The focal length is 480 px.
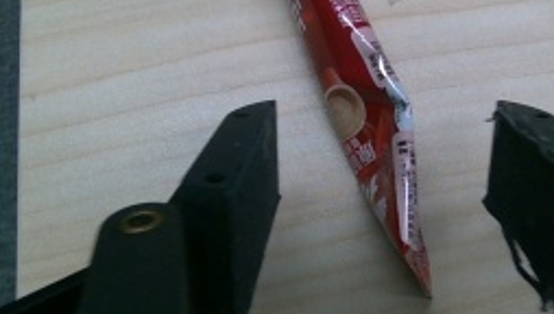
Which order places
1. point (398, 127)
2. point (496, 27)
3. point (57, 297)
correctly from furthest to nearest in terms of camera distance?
point (496, 27) > point (398, 127) > point (57, 297)

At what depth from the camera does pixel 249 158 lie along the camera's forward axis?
0.260 ft

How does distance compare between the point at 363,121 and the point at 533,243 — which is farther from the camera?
the point at 363,121

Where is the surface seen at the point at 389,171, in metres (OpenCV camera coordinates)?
(0.025, 0.003, 0.101)

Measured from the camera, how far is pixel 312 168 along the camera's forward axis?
0.404 feet

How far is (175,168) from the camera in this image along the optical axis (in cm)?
12.7

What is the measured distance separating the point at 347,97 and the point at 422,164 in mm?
27

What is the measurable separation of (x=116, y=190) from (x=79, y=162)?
1.3cm

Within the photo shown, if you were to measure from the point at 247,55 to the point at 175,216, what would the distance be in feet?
0.252

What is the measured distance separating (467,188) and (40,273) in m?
0.105

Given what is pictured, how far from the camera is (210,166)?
0.253ft

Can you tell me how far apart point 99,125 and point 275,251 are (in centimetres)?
5.9

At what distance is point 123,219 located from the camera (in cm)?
7.0

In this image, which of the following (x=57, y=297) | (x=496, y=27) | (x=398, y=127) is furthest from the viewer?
(x=496, y=27)

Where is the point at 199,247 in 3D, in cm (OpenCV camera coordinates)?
(-1.1, 1.3, 7.3)

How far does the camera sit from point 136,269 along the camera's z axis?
61 mm

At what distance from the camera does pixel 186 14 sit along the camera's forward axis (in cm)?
14.3

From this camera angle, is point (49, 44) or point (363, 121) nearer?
point (363, 121)

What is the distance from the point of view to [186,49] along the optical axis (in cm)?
13.9

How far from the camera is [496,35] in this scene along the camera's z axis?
130 millimetres

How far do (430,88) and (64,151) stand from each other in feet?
0.325

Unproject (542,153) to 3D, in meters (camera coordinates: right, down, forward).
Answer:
(0.044, 0.000, 0.073)
